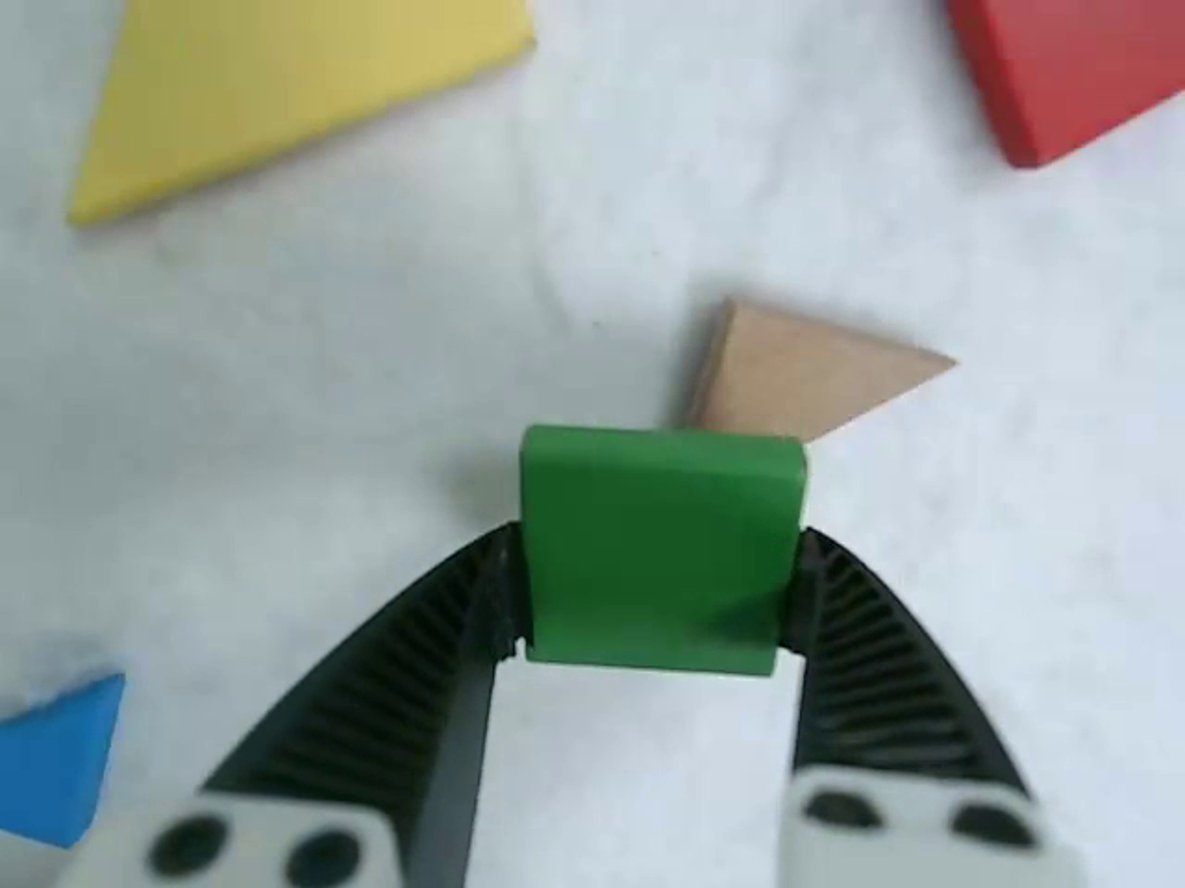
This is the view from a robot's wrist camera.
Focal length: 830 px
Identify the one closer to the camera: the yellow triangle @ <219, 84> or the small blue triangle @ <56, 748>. The yellow triangle sits closer.
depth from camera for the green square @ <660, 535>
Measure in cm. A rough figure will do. About 11 cm from the camera.
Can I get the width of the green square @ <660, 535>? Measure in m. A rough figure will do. 0.04 m, roughly.
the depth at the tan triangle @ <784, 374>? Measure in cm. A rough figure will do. I'd say 12 cm.
